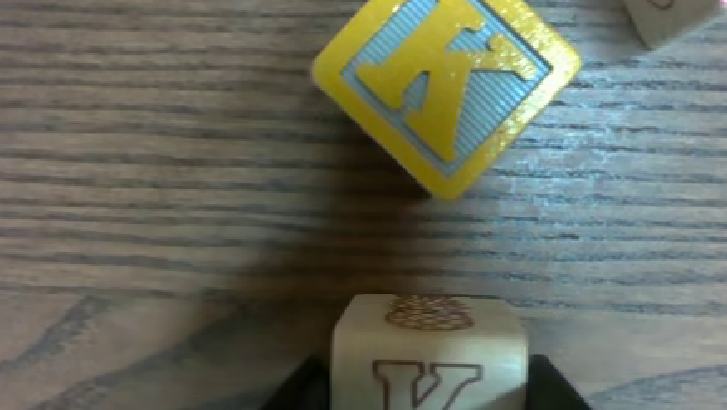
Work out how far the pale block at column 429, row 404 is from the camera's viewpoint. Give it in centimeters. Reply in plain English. The distance between the lens and the pale block at column 429, row 404 is 8.1 cm.
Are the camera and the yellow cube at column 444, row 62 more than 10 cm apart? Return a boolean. False
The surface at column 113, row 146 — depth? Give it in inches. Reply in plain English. The depth of the surface at column 113, row 146 is 4.6 in.
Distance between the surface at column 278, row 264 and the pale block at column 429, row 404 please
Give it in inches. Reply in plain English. The surface at column 278, row 264 and the pale block at column 429, row 404 are 1.8 in apart.
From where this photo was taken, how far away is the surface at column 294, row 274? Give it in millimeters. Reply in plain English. In camera coordinates, the surface at column 294, row 274 has a depth of 114 mm.
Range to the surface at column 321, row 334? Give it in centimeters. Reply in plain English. Along the camera's viewing axis, the surface at column 321, row 334 is 11.4 cm out.
